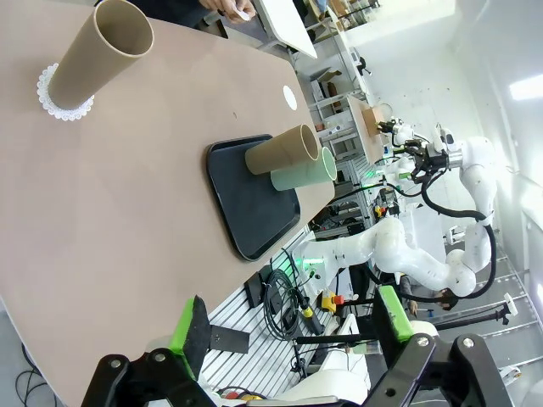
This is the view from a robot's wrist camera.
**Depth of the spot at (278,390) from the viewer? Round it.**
86cm.

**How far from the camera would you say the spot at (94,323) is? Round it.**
33cm.

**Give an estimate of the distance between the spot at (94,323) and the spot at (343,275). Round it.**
154cm.

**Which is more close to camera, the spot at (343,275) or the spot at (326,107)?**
The spot at (343,275).

